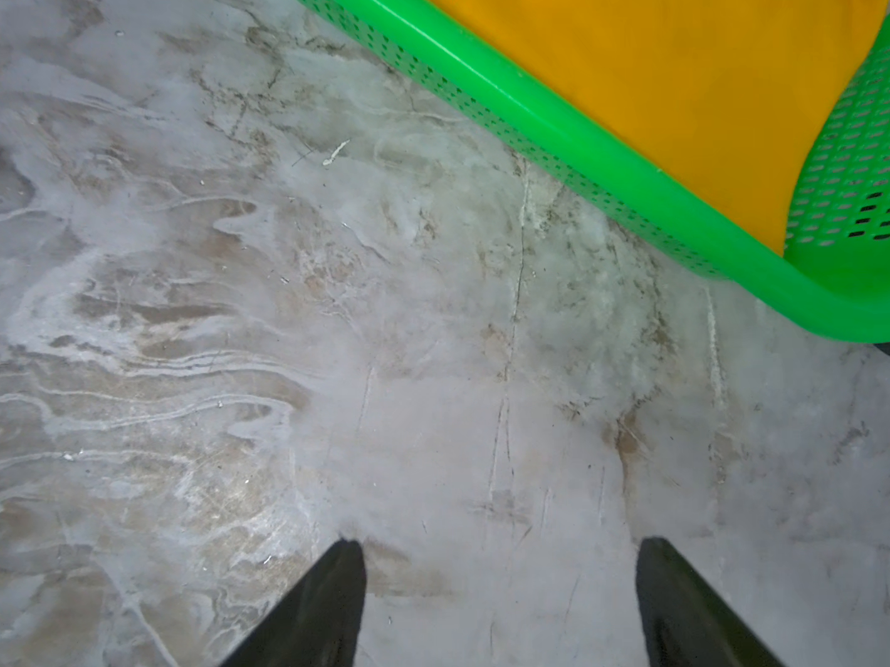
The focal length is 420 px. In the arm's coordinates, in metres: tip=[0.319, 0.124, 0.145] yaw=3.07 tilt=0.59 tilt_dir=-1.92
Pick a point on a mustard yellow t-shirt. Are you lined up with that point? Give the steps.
Mustard yellow t-shirt: at (660, 46)
Spot straight below the gripper: (461, 450)
Error right in the image ≈ 0.077 m
Error up in the image ≈ 0.171 m
Image right, in the arm's axes = (cos(yaw), sin(yaw)) = (cos(3.07), sin(3.07)) = (-0.997, 0.072)
Image up, in the arm's axes = (-sin(yaw), cos(yaw)) = (-0.072, -0.997)
Move = error right × image right + error up × image up = 0.077 × (-0.997, 0.072) + 0.171 × (-0.072, -0.997) = (-0.089, -0.165) m
New position = tip + move = (0.319, 0.124) + (-0.089, -0.165) = (0.230, -0.041) m
Distance to move = √((-0.089)² + (-0.165)²) = 0.187 m
Lined up (within 0.02 m)? 0.187 ≥ 0.02, so no
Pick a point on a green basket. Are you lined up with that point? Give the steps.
Green basket: at (560, 117)
Spot straight below the gripper: (461, 450)
Error right in the image ≈ 0.023 m
Error up in the image ≈ 0.118 m
Image right, in the arm's axes = (cos(yaw), sin(yaw)) = (cos(3.07), sin(3.07)) = (-0.997, 0.072)
Image up, in the arm's axes = (-sin(yaw), cos(yaw)) = (-0.072, -0.997)
Move = error right × image right + error up × image up = 0.023 × (-0.997, 0.072) + 0.118 × (-0.072, -0.997) = (-0.031, -0.116) m
New position = tip + move = (0.319, 0.124) + (-0.031, -0.116) = (0.288, 0.008) m
Distance to move = √((-0.031)² + (-0.116)²) = 0.120 m
Lined up (within 0.02 m)? 0.120 ≥ 0.02, so no
